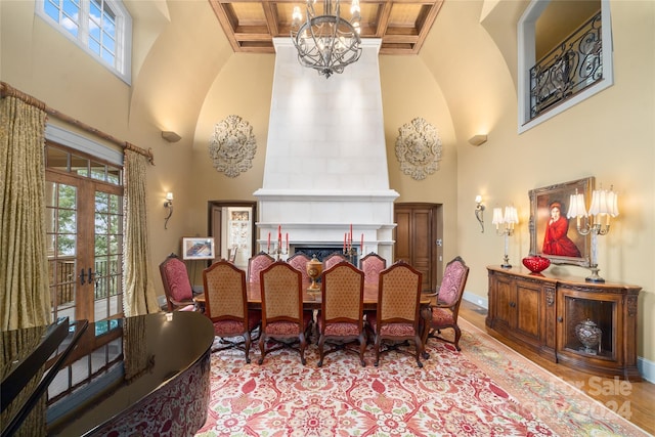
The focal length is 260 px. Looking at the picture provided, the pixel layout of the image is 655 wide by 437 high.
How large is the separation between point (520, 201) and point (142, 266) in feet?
19.9

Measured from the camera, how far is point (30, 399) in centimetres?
84

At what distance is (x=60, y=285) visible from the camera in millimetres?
3062

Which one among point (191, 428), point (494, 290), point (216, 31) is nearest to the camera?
point (191, 428)

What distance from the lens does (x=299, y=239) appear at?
513 centimetres

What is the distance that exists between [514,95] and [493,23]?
1175 mm

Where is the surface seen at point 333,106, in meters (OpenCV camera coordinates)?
(0.12, -2.32, 5.46)

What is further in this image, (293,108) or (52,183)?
(293,108)

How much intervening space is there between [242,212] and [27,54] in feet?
19.5

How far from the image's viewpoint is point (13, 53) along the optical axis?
8.07 feet

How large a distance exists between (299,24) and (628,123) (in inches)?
141

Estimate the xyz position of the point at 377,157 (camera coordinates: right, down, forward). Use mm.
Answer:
(1017, -1258, 5379)

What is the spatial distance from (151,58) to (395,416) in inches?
222

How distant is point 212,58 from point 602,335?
7485 mm

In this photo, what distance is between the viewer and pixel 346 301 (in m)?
2.57

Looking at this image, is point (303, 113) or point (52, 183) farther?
point (303, 113)

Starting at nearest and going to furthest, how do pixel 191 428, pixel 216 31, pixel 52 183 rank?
pixel 191 428 → pixel 52 183 → pixel 216 31

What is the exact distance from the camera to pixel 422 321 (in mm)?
2832

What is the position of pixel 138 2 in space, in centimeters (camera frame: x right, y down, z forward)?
(-277, -317, 386)

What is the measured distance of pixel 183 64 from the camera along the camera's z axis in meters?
4.85

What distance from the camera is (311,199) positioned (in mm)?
5148

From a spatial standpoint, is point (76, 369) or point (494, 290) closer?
point (76, 369)

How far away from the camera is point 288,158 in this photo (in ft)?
17.6
